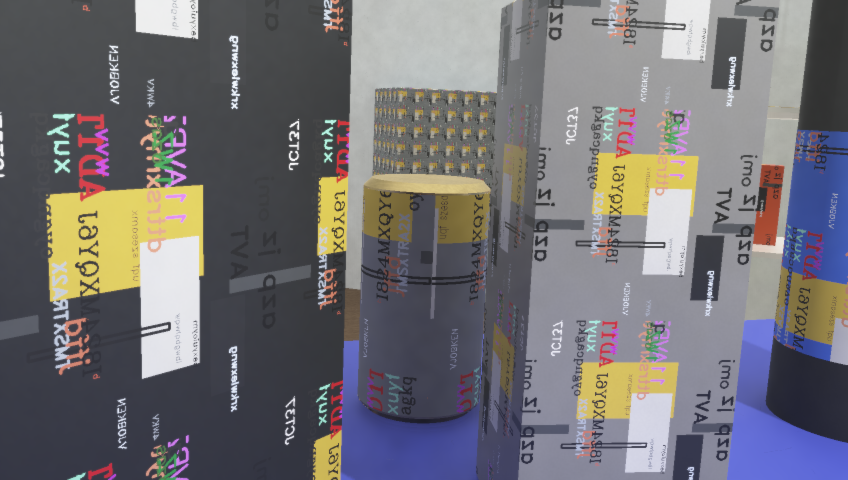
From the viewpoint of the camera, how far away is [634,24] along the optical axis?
25.1cm

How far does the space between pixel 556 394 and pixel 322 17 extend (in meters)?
0.150

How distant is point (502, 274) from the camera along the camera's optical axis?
0.994 feet

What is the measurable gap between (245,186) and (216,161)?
0.045 ft

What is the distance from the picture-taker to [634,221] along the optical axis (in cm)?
26.2

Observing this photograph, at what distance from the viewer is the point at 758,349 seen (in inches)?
21.93

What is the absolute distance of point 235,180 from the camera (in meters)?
0.243

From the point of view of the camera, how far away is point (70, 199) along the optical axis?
20.1cm

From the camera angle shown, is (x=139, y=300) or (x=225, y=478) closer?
(x=139, y=300)

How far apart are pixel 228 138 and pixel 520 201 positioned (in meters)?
0.102

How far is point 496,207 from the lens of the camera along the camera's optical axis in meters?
0.316

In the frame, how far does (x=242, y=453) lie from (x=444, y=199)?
6.47 inches

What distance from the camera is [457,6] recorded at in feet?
11.532

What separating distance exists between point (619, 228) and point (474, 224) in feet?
0.439

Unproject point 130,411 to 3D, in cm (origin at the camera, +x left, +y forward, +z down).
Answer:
(8.3, 22.3, 4.9)

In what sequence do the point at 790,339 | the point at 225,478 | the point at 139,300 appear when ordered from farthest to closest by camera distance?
1. the point at 790,339
2. the point at 225,478
3. the point at 139,300

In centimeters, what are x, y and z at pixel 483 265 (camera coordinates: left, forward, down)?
(-3.0, 40.3, 1.3)

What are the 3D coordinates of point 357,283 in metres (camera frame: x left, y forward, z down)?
(0.327, 3.866, 0.214)

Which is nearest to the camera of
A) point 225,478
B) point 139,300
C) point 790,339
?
point 139,300

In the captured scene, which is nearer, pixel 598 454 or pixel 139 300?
pixel 139 300

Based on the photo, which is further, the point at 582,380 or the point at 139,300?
the point at 582,380

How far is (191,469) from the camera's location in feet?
0.799

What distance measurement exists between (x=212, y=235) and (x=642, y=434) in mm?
161
